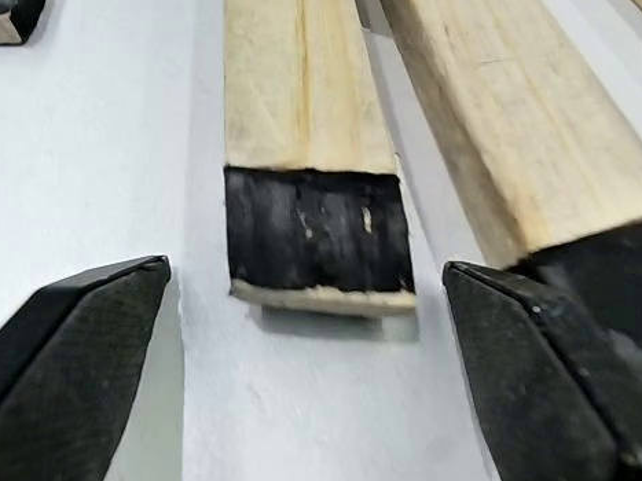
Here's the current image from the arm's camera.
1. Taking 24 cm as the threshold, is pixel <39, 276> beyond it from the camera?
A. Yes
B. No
B
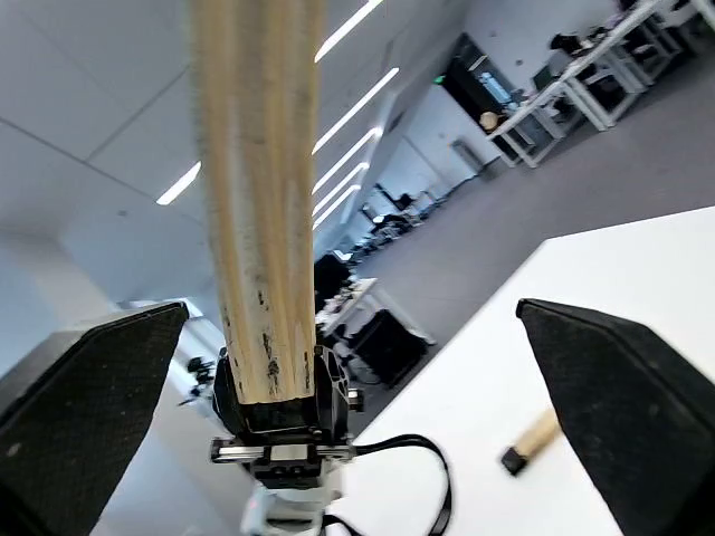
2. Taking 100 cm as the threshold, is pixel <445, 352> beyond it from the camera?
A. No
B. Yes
A
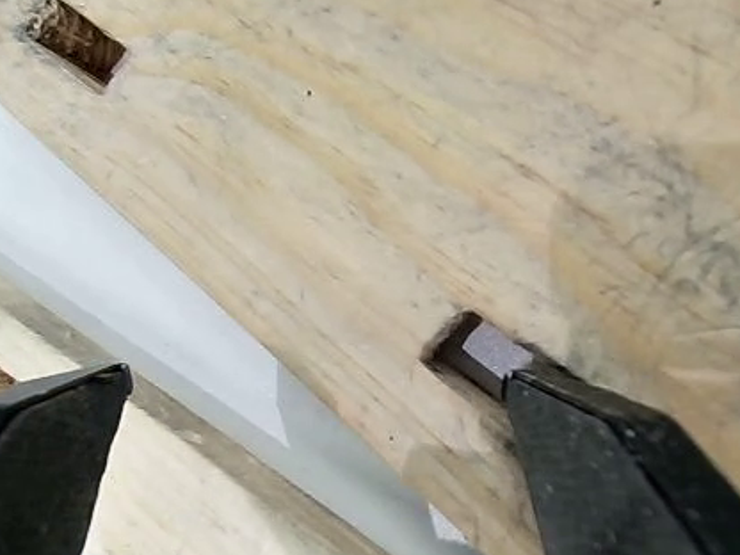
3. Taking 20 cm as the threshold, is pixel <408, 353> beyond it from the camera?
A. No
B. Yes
A
